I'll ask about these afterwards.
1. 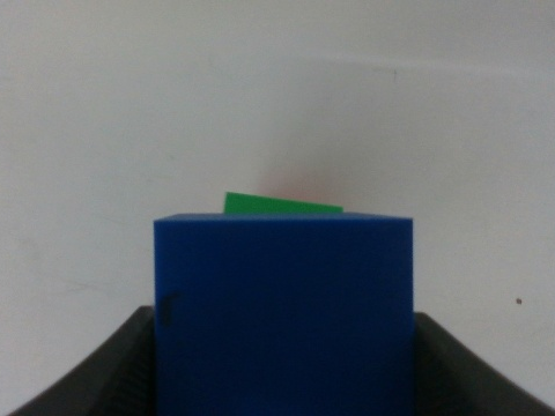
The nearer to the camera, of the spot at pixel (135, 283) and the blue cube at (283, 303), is the blue cube at (283, 303).
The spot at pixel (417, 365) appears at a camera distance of 10.4 cm.
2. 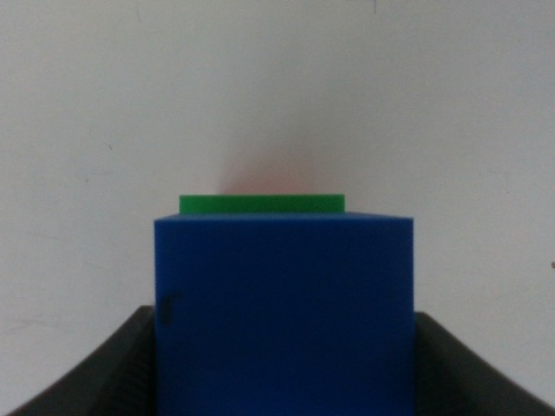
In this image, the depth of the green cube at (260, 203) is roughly 25.1 cm.
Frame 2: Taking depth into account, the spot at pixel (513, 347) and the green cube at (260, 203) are 13.9 cm apart.
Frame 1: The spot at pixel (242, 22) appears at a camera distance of 32.6 cm.
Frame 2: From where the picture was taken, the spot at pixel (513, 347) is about 25.8 cm away.
